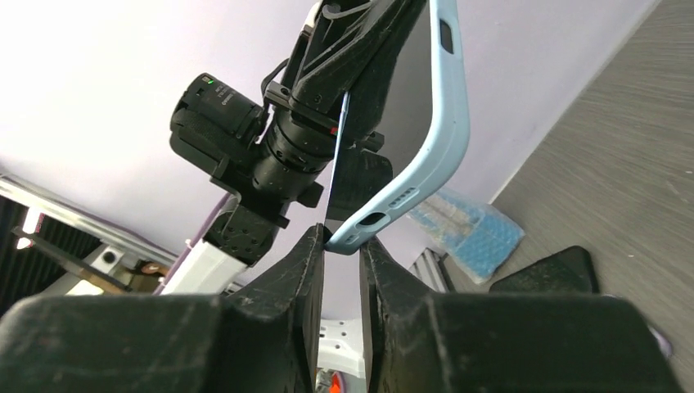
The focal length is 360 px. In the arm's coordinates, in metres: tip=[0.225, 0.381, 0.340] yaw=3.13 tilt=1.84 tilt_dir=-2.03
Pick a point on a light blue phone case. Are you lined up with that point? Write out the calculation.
Light blue phone case: at (434, 164)
Going straight down, the gripper lands: below the picture
Gap right in the picture ≈ 0.052 m
Gap up in the picture ≈ -0.047 m, after correcting for the viewing angle (in raw pixels, the point is above the landing spot)
Picture right, in the arm's axes = (cos(yaw), sin(yaw)) = (cos(3.13), sin(3.13)) = (-1.000, 0.012)
Picture up, in the arm's axes = (-sin(yaw), cos(yaw)) = (-0.012, -1.000)
Move = gap right × picture right + gap up × picture up = 0.052 × (-1.000, 0.012) + (-0.047) × (-0.012, -1.000) = (-0.051, 0.048) m
Goal = tip + move = (0.225, 0.381) + (-0.051, 0.048) = (0.174, 0.429) m
Length of the move = √((-0.051)² + 0.048²) = 0.070 m
Lined up (within 0.02 m)? 0.070 ≥ 0.02, so no
